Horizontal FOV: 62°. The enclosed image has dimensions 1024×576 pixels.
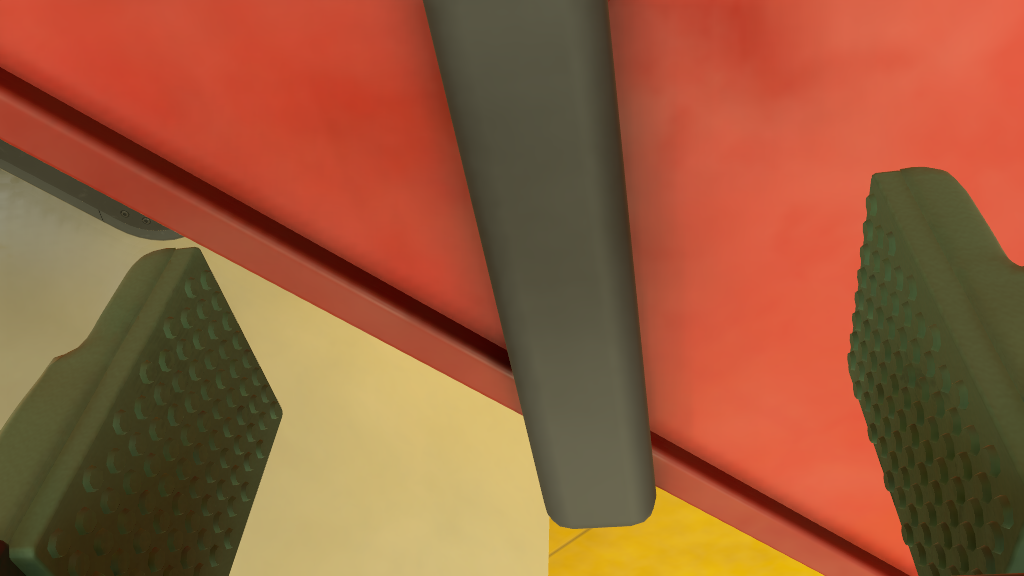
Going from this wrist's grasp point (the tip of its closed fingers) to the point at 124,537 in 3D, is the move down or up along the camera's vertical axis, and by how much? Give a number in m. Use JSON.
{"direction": "down", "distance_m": 0.027}

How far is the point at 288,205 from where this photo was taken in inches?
7.02

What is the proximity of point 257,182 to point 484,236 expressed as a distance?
0.162 ft

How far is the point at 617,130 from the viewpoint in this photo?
15.2 cm

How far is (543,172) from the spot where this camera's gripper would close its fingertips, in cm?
3.2

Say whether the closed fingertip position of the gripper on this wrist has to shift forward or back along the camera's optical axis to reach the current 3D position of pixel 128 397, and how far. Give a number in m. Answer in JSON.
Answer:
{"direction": "back", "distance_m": 0.026}

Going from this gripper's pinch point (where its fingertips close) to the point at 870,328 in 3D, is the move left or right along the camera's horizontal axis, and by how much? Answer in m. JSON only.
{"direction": "right", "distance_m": 0.047}

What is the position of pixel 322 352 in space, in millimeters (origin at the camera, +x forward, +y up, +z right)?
(996, -76, -222)

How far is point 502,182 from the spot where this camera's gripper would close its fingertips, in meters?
0.032

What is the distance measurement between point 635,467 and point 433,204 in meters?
0.082

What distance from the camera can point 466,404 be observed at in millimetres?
1093

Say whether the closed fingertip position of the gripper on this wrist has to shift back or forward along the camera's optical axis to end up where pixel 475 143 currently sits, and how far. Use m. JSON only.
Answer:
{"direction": "forward", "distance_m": 0.018}

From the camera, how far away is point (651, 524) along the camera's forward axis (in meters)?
1.532

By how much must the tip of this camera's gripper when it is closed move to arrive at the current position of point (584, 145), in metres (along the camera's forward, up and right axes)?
(0.017, 0.028, 0.009)

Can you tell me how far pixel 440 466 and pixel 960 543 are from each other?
3.072 feet

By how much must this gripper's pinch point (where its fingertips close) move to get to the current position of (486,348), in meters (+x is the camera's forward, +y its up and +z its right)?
(0.067, -0.011, -0.010)

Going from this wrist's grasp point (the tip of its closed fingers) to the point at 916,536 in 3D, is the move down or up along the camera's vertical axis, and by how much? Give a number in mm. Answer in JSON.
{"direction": "down", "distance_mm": 28}

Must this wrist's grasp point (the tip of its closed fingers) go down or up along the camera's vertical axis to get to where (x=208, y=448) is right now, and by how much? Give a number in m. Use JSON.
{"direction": "down", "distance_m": 0.020}

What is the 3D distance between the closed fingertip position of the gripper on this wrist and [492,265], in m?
0.040

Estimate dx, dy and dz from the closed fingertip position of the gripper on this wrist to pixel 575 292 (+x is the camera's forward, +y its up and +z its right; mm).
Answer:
(39, 2, 9)
